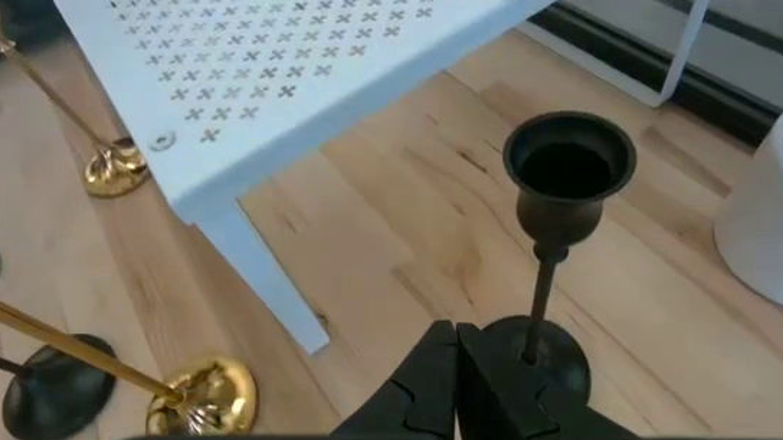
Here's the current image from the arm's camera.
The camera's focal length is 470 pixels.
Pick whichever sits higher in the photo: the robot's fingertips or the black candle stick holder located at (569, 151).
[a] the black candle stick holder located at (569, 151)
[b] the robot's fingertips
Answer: a
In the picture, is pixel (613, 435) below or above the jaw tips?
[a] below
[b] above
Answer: a
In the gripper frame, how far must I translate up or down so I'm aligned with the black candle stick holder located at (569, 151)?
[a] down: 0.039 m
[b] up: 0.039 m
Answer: b
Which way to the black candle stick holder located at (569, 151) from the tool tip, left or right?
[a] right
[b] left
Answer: a
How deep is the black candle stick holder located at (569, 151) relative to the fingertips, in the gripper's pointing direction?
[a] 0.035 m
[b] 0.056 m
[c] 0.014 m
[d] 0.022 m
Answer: a
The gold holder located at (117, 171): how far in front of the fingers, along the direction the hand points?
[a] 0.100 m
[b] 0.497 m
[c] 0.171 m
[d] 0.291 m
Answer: d
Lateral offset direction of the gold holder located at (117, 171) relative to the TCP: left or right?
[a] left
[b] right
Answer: a
